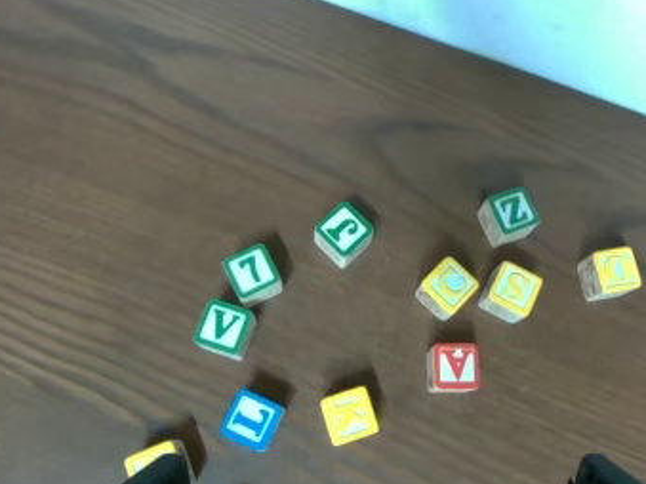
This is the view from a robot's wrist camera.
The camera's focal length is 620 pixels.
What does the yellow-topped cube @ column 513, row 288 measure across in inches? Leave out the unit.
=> 1.3
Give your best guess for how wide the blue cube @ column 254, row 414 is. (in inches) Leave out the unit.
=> 1.3
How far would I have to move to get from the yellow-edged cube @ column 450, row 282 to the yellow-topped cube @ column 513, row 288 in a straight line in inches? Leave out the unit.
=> 1.7
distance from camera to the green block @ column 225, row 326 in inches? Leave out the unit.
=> 15.6
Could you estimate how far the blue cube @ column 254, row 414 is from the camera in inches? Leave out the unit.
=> 15.1
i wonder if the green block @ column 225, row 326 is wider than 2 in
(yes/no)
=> No
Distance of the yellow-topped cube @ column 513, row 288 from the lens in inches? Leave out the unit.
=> 16.5
